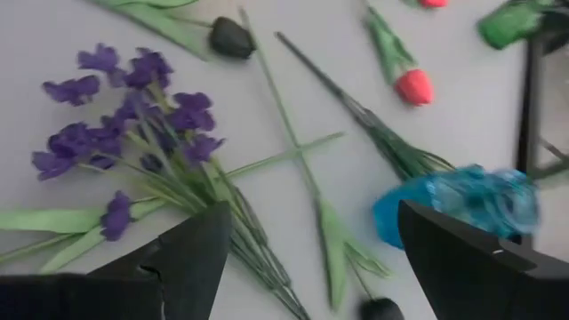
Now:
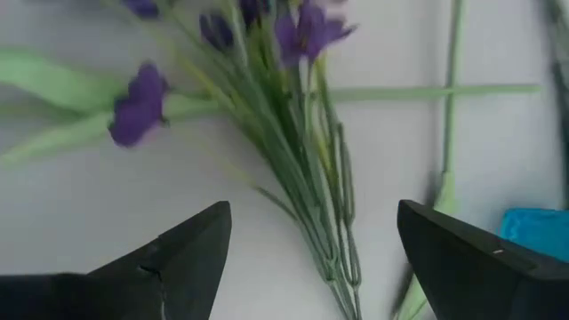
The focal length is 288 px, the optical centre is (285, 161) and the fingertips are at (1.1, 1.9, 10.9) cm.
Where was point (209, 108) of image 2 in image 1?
[159, 204]
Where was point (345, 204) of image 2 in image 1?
[258, 232]
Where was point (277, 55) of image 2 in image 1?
[188, 164]
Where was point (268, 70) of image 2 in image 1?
[186, 173]
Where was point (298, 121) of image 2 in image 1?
[213, 195]
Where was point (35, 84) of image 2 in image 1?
[52, 224]
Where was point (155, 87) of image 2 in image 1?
[124, 202]
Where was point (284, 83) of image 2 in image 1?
[197, 177]
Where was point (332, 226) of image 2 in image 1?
[257, 249]
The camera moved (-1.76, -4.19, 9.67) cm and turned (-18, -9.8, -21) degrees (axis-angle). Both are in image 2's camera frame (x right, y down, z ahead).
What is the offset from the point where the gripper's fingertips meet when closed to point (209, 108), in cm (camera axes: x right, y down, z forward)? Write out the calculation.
Same point in image 1: (159, 204)
Lens distortion: small
With the camera's turn undone = (159, 204) rotated by (18, 9.8, 21) degrees = (221, 77)
Disparity in y = 77 - 108 = -31 px
Pixels from centre = 77 - 161 = -84 px
Depth = (focal length × move down - pixels from centre × move ahead) / disparity = (288 × (-4.19) - (-84) × 9.67) / (-31) = (-1206.72 - (-812.28)) / (-31) = -394.44 / (-31) = 12.7 cm
Right of the camera = (x - centre x) × depth / focal length = (209 - 285) × 12.7 / 288 = -3.4 cm
Down from the camera = (y - centre y) × depth / focal length = (108 - 161) × 12.7 / 288 = -2.3 cm
Offset = (right, down, depth) - fingertips = (-3.4, -2.3, 12.7) - (1.1, 1.9, 10.9) = (-4.5, -4.2, 1.8) cm
Between the fingers? no
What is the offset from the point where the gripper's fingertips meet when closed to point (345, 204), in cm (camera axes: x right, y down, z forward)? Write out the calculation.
Same point in image 1: (258, 232)
Lens distortion: small
With the camera's turn undone = (258, 232) rotated by (18, 9.8, 21) degrees = (300, 137)
Disparity in y = 137 - 204 = -67 px
Pixels from centre = 137 - 161 = -24 px
Depth = (focal length × move down - pixels from centre × move ahead) / disparity = (288 × (-4.19) - (-24) × 9.67) / (-67) = (-1206.72 - (-232.08)) / (-67) = -974.64 / (-67) = 14.5 cm
Right of the camera = (x - centre x) × depth / focal length = (345 - 285) × 14.5 / 288 = 3.0 cm
Down from the camera = (y - centre y) × depth / focal length = (204 - 161) × 14.5 / 288 = 2.2 cm
Offset = (right, down, depth) - fingertips = (3.0, 2.2, 14.5) - (1.1, 1.9, 10.9) = (1.9, 0.3, 3.6) cm
Between the fingers? no
